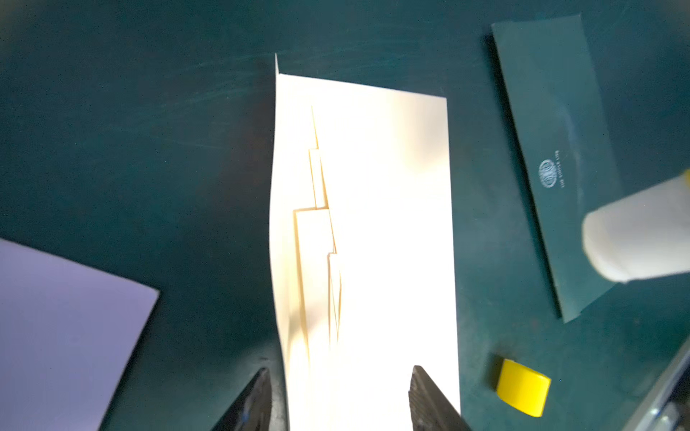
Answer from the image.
> Going 6 cm along the direction the fingers point: short of the loose yellow cap still?
no
> Going 25 cm along the direction the fingers point: short of the dark green envelope still?
no
> State the up/down offset of the loose yellow cap from the gripper's pointing line in the gripper's own frame. Tell me briefly.
7.5 cm down relative to the gripper axis.
> Tell me whether the dark green envelope is left or right of the end effector. Answer in a sentence.
It's right for the dark green envelope.
